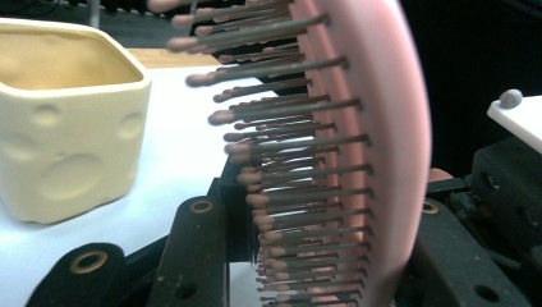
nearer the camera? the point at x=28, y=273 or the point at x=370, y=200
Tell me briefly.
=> The point at x=370, y=200, it seems.
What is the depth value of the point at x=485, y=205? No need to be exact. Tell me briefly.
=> Close to 14 centimeters.
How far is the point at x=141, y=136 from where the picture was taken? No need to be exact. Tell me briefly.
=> 20 centimeters from the camera.
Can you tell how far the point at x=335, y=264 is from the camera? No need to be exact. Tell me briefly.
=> Approximately 7 centimeters.
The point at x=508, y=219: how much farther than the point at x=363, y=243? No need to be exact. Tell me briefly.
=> Around 6 centimeters deeper.
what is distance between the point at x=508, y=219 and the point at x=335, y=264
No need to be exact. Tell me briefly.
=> About 10 centimeters, straight-line.
